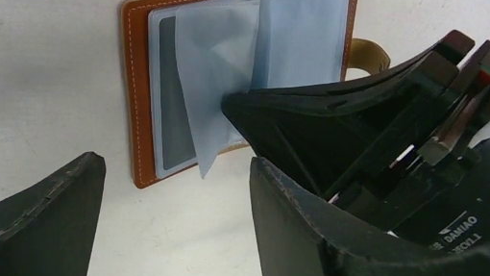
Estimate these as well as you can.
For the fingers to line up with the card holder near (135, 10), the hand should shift 21mm left.
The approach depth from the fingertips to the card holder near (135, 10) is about 82mm.
